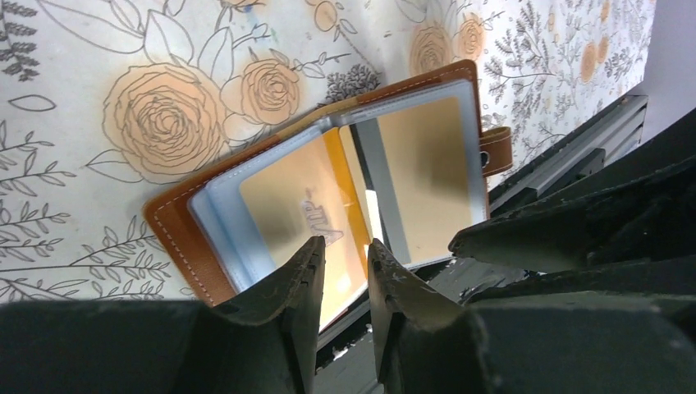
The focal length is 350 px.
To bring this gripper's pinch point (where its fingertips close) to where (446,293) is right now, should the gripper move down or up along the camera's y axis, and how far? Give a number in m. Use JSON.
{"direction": "down", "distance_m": 0.052}

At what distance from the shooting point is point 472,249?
0.157 meters

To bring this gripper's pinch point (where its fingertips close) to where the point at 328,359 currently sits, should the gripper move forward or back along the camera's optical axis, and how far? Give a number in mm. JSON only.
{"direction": "forward", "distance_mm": 52}

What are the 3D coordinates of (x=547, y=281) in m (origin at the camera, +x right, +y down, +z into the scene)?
(0.068, 0.028, 0.120)

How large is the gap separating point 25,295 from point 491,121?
0.269 m

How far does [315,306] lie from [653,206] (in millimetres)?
135

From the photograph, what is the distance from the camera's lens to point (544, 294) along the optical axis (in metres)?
0.119

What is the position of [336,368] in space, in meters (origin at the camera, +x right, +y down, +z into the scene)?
(-0.008, 0.097, 0.204)

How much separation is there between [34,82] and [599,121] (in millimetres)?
519

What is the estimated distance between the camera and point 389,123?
157mm

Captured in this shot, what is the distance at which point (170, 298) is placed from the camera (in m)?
0.134

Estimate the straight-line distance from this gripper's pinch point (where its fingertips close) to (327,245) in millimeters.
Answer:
20

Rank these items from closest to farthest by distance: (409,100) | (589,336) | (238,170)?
(589,336), (238,170), (409,100)

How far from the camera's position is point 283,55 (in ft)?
0.472

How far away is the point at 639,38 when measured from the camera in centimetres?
45.7

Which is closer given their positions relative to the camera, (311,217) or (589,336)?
(589,336)

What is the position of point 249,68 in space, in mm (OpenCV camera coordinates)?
(-39, -51, 136)

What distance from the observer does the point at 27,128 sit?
9.9 cm

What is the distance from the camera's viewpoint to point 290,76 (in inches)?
5.81

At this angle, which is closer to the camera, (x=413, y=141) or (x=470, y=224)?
(x=413, y=141)

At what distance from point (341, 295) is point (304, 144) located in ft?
0.265

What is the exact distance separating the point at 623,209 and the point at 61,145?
198 mm

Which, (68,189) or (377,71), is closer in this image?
(68,189)

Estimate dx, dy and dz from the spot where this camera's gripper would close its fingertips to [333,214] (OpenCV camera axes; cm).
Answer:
(-0.5, -1.2, 1.6)

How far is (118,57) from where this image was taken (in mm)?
109

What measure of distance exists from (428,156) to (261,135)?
7.7cm

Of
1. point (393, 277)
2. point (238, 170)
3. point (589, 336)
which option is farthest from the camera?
point (238, 170)
